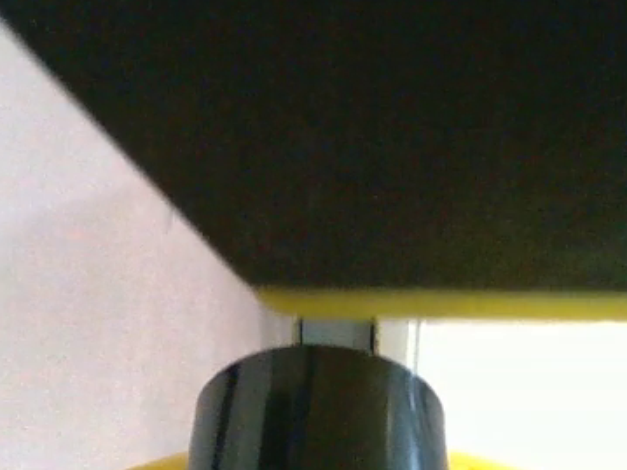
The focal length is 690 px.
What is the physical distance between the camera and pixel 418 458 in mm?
63

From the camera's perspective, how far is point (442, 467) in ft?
0.220

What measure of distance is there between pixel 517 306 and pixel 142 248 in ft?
0.408

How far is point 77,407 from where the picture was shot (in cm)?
16.5

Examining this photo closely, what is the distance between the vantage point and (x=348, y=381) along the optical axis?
0.066 meters

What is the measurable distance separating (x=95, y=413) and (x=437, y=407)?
11.6 centimetres

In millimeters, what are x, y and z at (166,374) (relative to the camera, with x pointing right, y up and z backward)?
(-35, -33, -162)

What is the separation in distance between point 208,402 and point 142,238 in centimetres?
9.1

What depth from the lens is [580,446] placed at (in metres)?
0.159

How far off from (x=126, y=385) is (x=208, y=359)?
0.021m

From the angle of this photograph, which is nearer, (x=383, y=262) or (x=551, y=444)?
(x=383, y=262)

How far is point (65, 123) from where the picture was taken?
15.3 centimetres

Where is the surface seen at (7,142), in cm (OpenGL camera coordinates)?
(-6.9, 2.1, -15.4)

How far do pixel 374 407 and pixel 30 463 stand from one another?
5.29 inches

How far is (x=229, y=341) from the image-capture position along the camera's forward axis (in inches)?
6.28

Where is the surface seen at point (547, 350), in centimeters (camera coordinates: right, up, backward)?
(5.3, -2.6, -15.6)

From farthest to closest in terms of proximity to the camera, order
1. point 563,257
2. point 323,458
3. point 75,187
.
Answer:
point 75,187
point 323,458
point 563,257

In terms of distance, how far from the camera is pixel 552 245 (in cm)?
3.8

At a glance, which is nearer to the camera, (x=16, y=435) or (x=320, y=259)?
(x=320, y=259)

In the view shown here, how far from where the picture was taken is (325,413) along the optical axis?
6.4 centimetres

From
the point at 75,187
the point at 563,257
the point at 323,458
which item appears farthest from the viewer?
the point at 75,187

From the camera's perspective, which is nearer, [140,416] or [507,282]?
[507,282]
